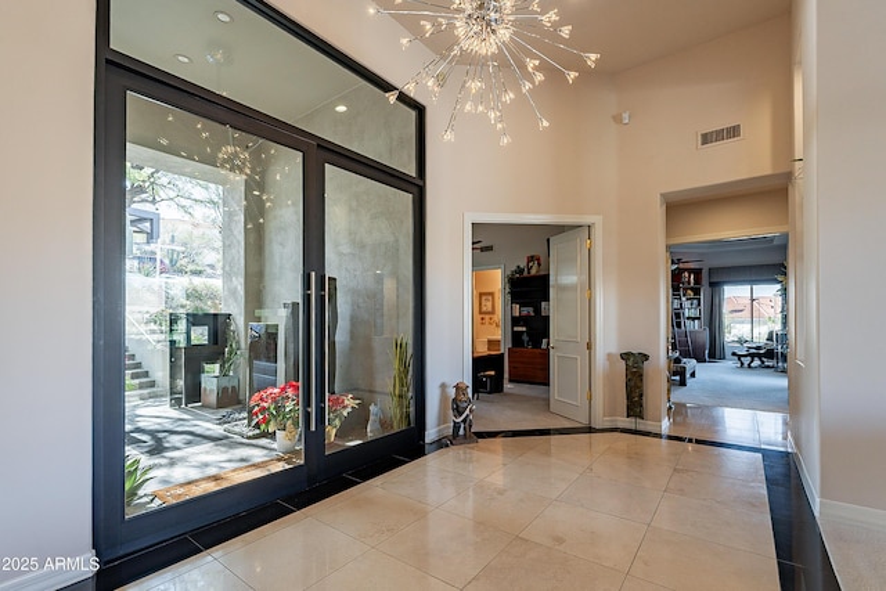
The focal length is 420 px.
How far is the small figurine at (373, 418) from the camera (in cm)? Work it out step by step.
Opposite edges: (374, 402), (374, 437)
True size: about 33.8 cm
Apparent size = 437 - 402 = 35 px
Depth = focal length * true size / apparent size = 420 * 33.8 / 35 = 405.6 cm
